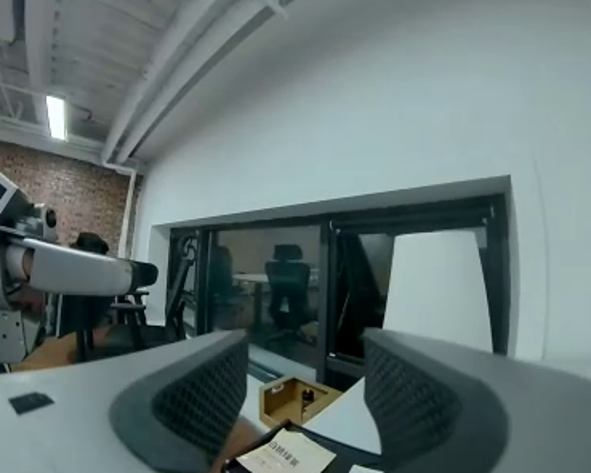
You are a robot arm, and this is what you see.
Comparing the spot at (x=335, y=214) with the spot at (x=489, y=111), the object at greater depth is the spot at (x=335, y=214).
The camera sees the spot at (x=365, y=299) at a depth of 136.9 cm.
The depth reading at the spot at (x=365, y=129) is 99.0 cm.
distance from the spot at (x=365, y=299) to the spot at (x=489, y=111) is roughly 111.9 cm
